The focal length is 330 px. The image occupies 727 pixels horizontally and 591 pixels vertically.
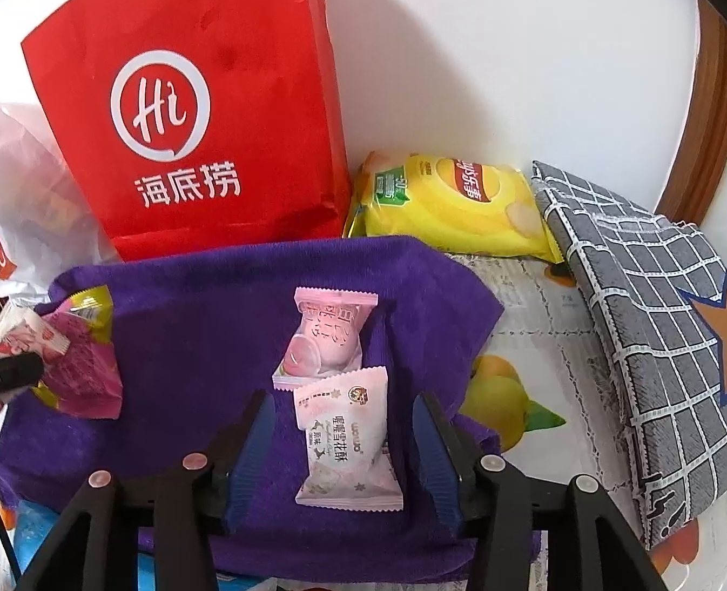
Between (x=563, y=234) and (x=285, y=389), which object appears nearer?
(x=285, y=389)

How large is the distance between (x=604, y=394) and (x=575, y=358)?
0.035 meters

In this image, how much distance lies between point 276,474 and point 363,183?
0.228 metres

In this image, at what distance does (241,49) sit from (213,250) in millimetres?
151

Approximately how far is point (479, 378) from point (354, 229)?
0.464ft

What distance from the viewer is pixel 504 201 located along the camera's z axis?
10.43 inches

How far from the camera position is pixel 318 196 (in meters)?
0.219

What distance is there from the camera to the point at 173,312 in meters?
0.237

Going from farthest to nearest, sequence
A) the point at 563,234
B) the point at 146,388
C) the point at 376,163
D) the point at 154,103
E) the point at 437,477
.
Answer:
the point at 376,163 > the point at 563,234 > the point at 146,388 > the point at 154,103 > the point at 437,477

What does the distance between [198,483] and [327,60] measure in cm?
23.5

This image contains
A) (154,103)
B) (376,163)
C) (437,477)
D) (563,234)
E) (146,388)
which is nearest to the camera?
(437,477)

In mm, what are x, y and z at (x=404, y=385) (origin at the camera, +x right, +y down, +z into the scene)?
(23, 49, 178)

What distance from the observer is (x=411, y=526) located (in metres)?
0.132

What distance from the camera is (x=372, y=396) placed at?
0.551 feet

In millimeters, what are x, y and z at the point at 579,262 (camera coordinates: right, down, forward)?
(156, -26, 203)

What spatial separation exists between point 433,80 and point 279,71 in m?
0.175

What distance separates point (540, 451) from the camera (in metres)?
0.159

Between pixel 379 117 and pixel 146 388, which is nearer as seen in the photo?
pixel 146 388

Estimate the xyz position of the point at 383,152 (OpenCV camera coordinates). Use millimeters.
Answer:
(21, -141, 306)

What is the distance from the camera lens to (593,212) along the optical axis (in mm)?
277

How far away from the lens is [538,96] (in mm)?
263

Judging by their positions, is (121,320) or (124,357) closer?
(124,357)

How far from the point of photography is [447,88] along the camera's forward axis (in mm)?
269
